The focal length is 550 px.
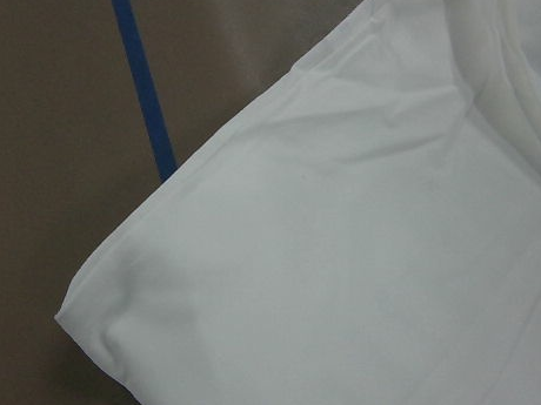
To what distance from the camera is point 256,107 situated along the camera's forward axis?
282 mm

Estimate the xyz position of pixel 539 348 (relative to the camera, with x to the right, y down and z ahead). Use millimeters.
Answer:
(129, 70, 274)

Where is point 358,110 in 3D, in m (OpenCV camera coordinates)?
(0.048, -0.050, 0.300)

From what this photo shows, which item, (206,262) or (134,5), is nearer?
(206,262)

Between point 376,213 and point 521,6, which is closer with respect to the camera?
point 376,213

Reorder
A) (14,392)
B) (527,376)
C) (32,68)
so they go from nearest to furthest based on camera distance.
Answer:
(14,392) < (527,376) < (32,68)

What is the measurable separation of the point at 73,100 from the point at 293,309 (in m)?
0.161

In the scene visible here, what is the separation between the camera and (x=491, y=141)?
30.4cm

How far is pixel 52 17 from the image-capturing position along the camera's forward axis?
11.97 inches

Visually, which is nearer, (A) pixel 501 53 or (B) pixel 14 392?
(B) pixel 14 392

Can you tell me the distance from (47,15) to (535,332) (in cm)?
31.0

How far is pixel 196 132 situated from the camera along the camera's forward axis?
0.961 feet

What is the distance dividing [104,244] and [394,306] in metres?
0.142

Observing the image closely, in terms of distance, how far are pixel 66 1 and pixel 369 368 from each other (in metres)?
0.259

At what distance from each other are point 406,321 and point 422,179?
0.245 feet

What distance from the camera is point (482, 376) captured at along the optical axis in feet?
0.878

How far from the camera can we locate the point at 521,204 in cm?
29.4

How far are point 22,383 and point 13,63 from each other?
0.554ft

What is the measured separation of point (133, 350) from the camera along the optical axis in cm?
24.7

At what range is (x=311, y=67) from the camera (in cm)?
29.3

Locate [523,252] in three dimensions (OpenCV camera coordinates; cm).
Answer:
(12.9, 2.6, 28.6)

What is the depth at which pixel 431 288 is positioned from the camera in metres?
0.277

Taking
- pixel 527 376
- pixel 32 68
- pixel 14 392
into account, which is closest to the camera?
pixel 14 392
